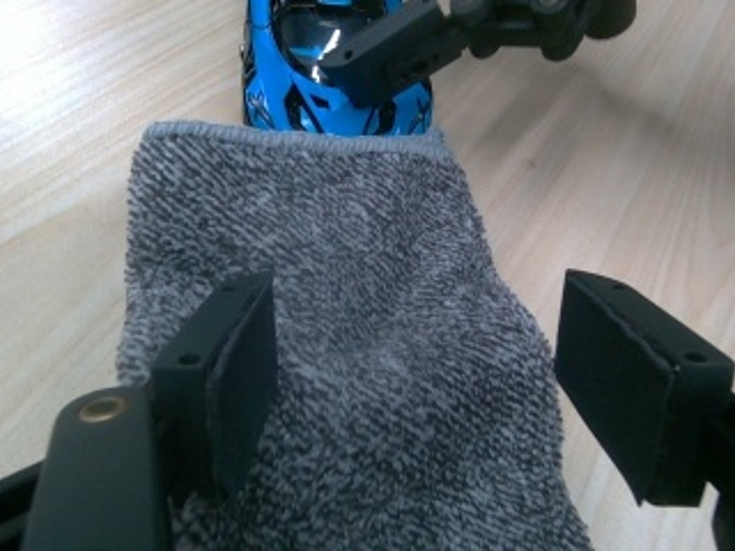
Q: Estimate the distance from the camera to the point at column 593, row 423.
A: ~9 cm
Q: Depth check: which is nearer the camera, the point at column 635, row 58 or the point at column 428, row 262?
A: the point at column 428, row 262
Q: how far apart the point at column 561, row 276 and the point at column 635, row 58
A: ~16 cm
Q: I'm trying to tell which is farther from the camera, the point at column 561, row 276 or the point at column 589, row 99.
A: the point at column 589, row 99
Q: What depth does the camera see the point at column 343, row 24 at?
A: ~18 cm
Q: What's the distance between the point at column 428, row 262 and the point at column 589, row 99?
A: ~16 cm
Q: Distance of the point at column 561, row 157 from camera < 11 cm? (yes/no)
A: no
